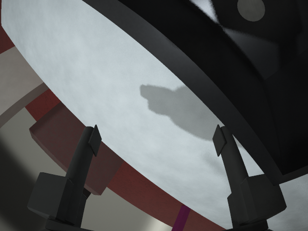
To center on the coin at (x=251, y=9), the arm must translate right.
Measured from the camera, the coin at (x=251, y=9) is three inches away.
